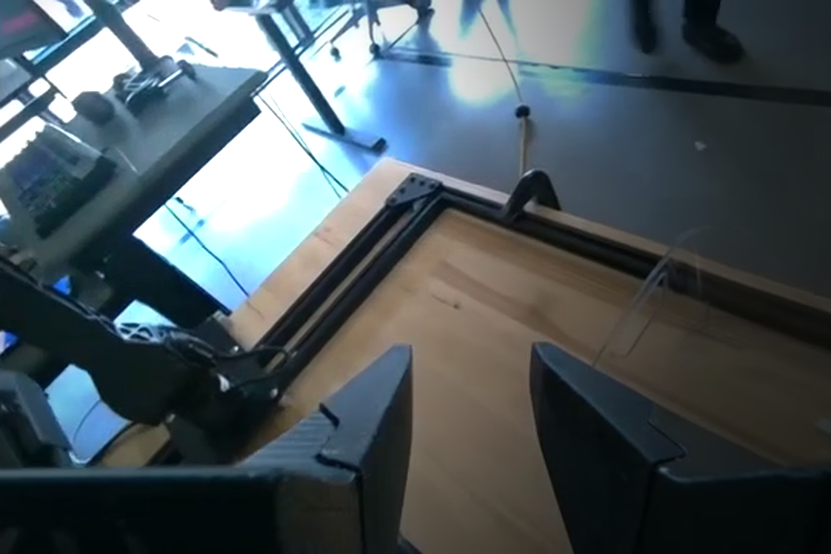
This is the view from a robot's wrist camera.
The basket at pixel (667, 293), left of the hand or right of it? right
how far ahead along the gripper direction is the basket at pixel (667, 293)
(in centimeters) roughly 32.9 cm
